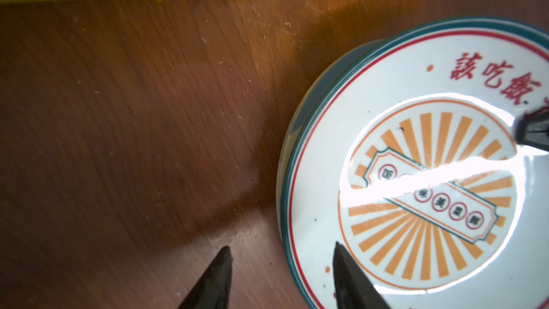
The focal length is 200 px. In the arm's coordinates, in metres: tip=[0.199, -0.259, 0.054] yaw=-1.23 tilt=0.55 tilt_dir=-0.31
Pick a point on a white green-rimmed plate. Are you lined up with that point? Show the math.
White green-rimmed plate: at (414, 107)
Going straight down, the gripper lands at: (258, 217)
Error right in the picture ≈ 0.089 m
Error up in the picture ≈ 0.067 m
Picture right, in the arm's axes = (cos(yaw), sin(yaw)) = (cos(-1.23), sin(-1.23)) = (0.334, -0.942)
Picture up, in the arm's axes = (-sin(yaw), cos(yaw)) = (0.942, 0.334)
Move = error right · picture right + error up · picture up = 0.089 · (0.334, -0.942) + 0.067 · (0.942, 0.334) = (0.093, -0.061) m
Target = tip + move = (0.199, -0.259) + (0.093, -0.061) = (0.292, -0.320) m
Length of the move = √(0.093² + (-0.061)²) = 0.111 m
Lined up (within 0.02 m)? 0.111 ≥ 0.02, so no
